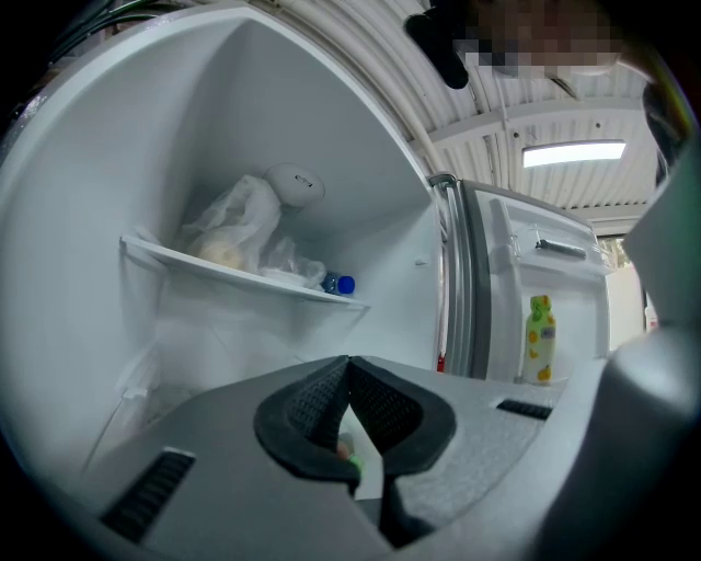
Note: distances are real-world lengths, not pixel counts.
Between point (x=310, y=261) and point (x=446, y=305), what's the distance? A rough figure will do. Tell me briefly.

Estimated: 0.28 meters.

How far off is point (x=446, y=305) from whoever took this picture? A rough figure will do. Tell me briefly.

Close to 0.27 meters.

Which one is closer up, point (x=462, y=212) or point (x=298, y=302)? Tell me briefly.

Point (x=462, y=212) is closer.

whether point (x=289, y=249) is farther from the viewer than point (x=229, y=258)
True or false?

true

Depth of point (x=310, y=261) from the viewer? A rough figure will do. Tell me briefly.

That's 0.34 meters.

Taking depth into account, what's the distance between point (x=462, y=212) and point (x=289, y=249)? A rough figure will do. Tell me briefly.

Best guess: 0.35 meters.

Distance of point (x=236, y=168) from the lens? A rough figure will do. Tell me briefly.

Depth: 0.24 meters.

